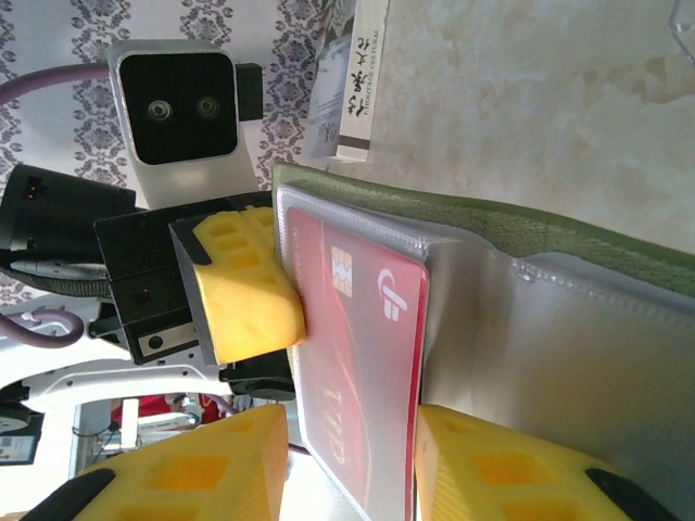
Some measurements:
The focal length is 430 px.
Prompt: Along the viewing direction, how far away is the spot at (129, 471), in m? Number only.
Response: 0.06

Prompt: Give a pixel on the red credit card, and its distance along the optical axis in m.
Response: (364, 337), 0.10 m

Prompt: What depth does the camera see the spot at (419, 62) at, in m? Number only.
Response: 0.42

